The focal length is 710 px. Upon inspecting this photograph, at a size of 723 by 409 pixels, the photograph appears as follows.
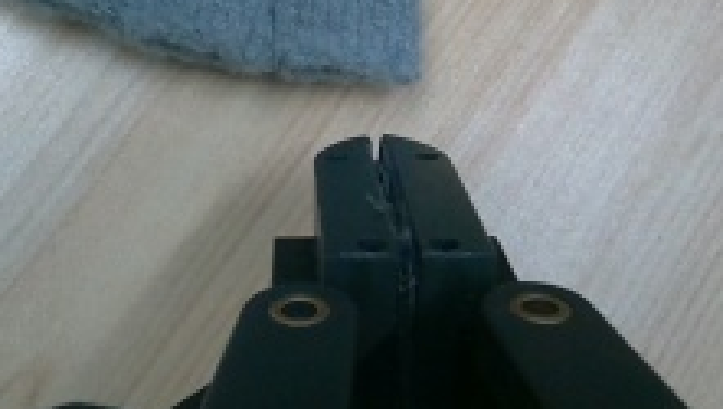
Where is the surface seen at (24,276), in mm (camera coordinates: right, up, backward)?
(-54, -12, -112)

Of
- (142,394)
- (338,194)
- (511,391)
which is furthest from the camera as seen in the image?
(142,394)

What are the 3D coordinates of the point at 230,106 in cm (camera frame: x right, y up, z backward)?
(-2.2, 1.7, -12.0)

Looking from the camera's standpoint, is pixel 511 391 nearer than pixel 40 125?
Yes

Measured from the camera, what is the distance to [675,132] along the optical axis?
133 mm

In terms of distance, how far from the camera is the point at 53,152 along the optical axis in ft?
0.376

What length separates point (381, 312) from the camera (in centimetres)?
8.2

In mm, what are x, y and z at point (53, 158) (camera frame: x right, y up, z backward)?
(-51, 8, -115)

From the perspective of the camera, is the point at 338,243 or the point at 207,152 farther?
the point at 207,152

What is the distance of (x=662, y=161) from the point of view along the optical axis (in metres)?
0.132

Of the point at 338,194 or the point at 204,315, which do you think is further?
the point at 204,315

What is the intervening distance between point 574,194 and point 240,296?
0.202ft

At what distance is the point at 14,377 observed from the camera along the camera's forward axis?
4.32 inches

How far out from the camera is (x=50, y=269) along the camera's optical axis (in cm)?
11.2

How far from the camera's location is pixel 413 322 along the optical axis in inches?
3.27

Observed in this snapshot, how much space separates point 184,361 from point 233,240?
0.070ft

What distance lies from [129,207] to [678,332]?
98 mm

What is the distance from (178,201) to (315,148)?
0.025 m

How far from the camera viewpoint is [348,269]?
3.17 inches

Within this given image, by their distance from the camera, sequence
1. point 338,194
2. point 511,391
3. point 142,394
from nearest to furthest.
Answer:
1. point 511,391
2. point 338,194
3. point 142,394

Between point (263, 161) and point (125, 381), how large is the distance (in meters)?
0.042

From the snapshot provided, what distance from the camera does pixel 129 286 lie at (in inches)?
4.49
